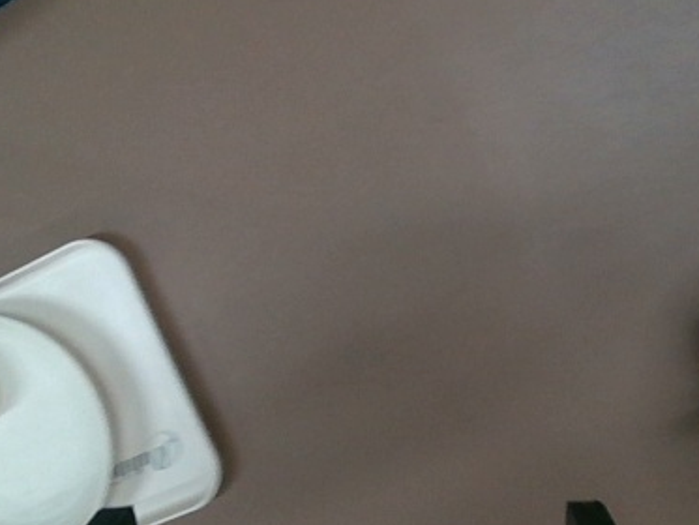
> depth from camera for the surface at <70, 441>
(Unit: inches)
roughly 22.5 inches
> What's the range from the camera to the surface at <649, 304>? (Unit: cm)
roughly 46.2 centimetres
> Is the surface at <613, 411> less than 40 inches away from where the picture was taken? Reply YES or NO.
YES
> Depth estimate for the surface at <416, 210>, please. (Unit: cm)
roughly 49.1 centimetres
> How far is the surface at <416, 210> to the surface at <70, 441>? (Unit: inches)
roughly 12.7 inches
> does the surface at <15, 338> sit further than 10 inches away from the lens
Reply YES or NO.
YES
